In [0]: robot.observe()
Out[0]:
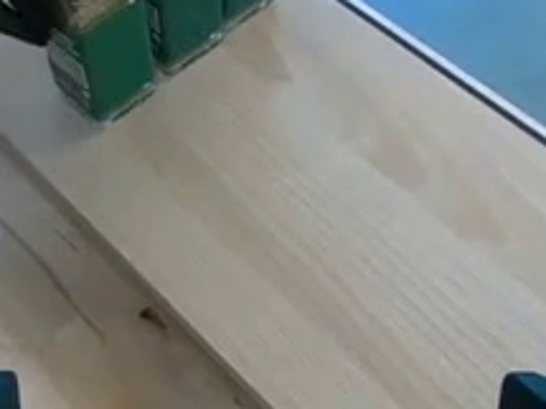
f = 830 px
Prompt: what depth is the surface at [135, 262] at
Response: That's 39.5 centimetres.

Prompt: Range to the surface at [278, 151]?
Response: Somewhere near 43.0 centimetres.

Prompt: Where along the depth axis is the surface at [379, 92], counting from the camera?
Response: Maybe 45.1 centimetres.

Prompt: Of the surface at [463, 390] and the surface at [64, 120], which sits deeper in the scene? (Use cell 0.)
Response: Looks like the surface at [64, 120].

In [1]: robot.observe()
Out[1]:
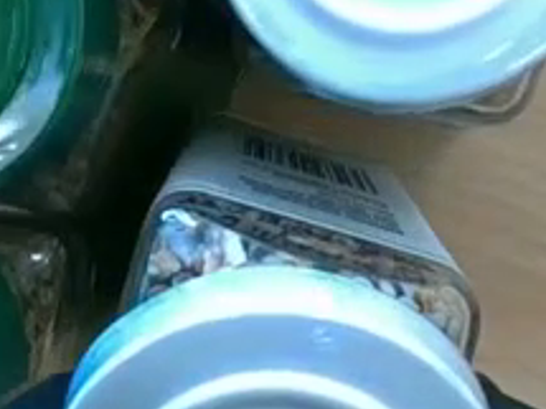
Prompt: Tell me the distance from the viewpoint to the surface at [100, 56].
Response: I'd estimate 10.0 centimetres.

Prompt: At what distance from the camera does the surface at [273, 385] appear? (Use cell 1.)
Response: 7.2 centimetres or so.

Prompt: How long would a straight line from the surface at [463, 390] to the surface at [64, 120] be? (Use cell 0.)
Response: It comes to 24.4 centimetres.

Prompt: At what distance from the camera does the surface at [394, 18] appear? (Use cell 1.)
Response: Looks like 9.0 centimetres.

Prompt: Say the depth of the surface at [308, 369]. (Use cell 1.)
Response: It's roughly 7.3 centimetres from the lens.

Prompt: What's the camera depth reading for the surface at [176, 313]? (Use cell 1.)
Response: It's about 7.5 centimetres away.

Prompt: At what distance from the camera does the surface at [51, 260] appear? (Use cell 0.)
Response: It's roughly 44.4 centimetres from the lens.

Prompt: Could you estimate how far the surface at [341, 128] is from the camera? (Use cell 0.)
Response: The camera is 43.8 centimetres from the surface at [341, 128].

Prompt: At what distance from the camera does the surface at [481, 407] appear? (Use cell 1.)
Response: Somewhere near 7.6 centimetres.

